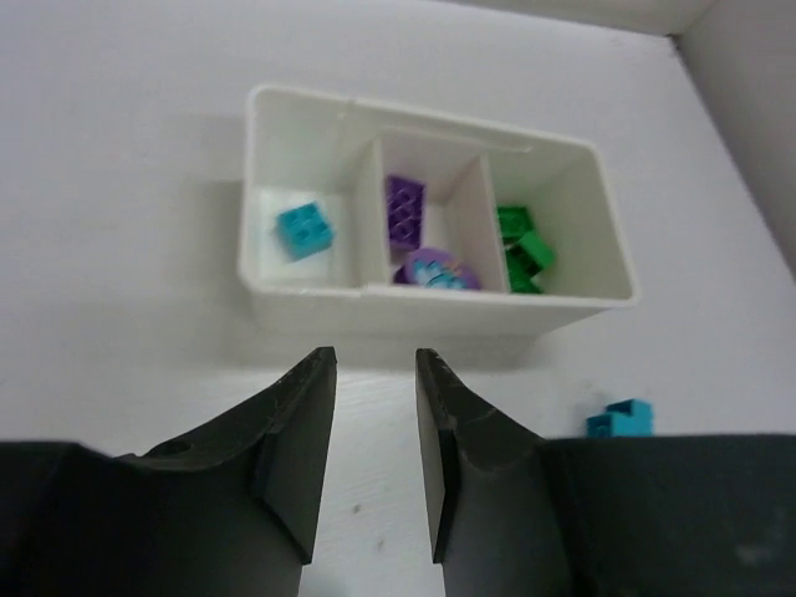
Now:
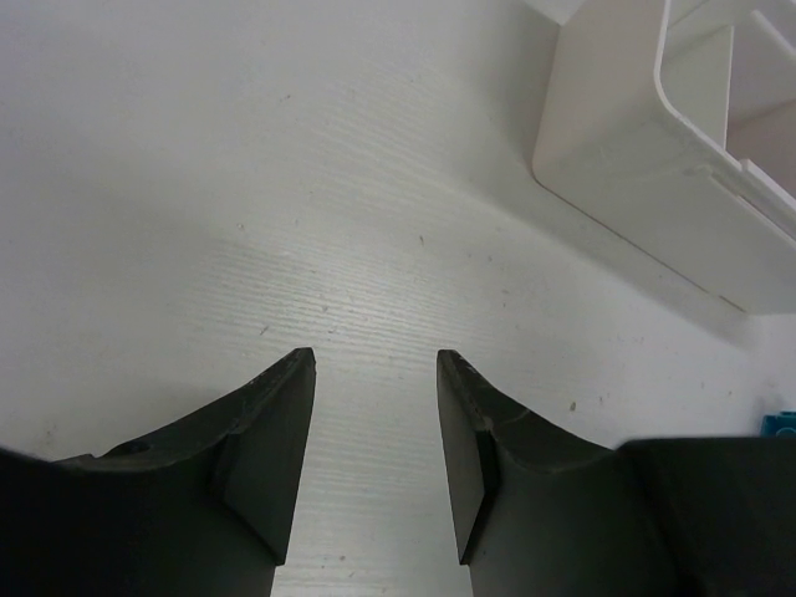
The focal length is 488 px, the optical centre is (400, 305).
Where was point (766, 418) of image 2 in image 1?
[588, 421]
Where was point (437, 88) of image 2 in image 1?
[145, 301]
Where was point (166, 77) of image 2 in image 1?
out of view
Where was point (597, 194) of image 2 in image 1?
[312, 324]
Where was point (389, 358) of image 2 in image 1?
hidden
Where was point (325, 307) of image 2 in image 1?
hidden
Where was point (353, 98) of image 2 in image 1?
[66, 350]
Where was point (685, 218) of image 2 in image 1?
[386, 317]
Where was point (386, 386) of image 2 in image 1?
hidden
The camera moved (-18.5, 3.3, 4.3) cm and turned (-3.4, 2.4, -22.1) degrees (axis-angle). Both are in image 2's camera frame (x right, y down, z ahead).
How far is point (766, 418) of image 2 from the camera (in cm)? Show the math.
Same point in image 1: (588, 421)
Lens distortion: small
With the camera's turn undone = (588, 421) rotated by (3.4, -2.4, 22.1) degrees = (513, 446)
Disparity in x = 513 − 766 = -253 px
Pixels from centre = 513 − 400 = 113 px
Depth = (focal length × move right − pixels from centre × move ahead) / disparity = (488 × (-18.5) − 113 × 4.3) / (-253) = (-9028 − 485.9) / (-253) = -9513.9 / (-253) = 37.6 cm
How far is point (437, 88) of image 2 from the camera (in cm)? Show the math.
Same point in image 1: (145, 301)
Lens distortion: small
With the camera's turn undone = (145, 301) rotated by (3.4, -2.4, 22.1) degrees = (143, 170)
Disparity in x = 143 − 437 = -294 px
Pixels from centre = 143 − 400 = -257 px
Depth = (focal length × move right − pixels from centre × move ahead) / disparity = (488 × (-18.5) − (-257) × 4.3) / (-294) = (-9028 − (-1105.1)) / (-294) = -7922.9 / (-294) = 26.9 cm
